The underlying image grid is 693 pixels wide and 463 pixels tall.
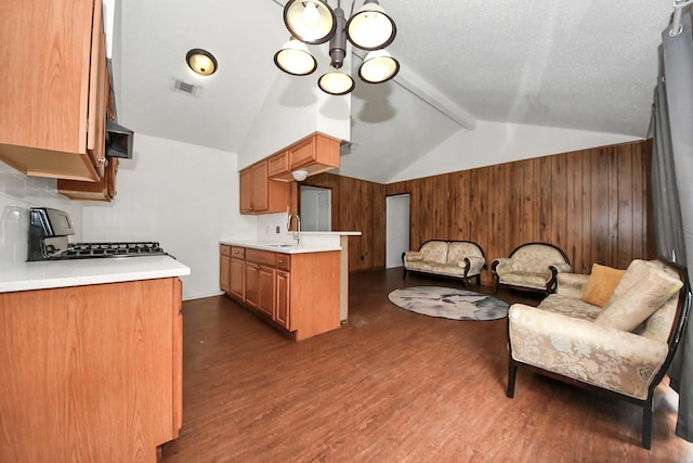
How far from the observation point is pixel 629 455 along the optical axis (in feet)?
3.95

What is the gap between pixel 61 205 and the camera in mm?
2146

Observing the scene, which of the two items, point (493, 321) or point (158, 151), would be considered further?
point (158, 151)

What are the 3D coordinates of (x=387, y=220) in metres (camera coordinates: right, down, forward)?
(1.12, -0.30, 6.96)

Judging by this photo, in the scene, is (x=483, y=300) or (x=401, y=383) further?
(x=483, y=300)

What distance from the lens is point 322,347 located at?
2.29 m

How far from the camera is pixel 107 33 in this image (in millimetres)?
1258

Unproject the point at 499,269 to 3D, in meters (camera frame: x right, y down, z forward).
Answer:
(2.63, 0.65, 4.33)

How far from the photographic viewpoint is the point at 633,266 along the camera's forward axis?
1690mm

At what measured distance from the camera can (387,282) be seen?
510 centimetres

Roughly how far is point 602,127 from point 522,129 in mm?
1160

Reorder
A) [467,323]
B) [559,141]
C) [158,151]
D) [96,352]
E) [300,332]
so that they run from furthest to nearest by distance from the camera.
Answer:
1. [559,141]
2. [158,151]
3. [467,323]
4. [300,332]
5. [96,352]

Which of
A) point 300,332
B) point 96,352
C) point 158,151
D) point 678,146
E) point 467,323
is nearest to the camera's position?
point 96,352

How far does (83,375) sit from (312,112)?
8.02 ft

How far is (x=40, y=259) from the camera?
1.42 m

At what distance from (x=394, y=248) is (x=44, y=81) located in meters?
6.82

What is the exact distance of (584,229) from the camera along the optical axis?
402cm

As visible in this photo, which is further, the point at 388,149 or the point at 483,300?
the point at 388,149

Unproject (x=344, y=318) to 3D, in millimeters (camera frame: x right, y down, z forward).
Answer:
(-18, 961, 2801)

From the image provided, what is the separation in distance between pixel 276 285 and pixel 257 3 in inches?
110

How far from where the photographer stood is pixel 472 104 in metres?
4.09

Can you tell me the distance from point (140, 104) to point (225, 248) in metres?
2.07

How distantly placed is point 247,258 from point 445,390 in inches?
98.8
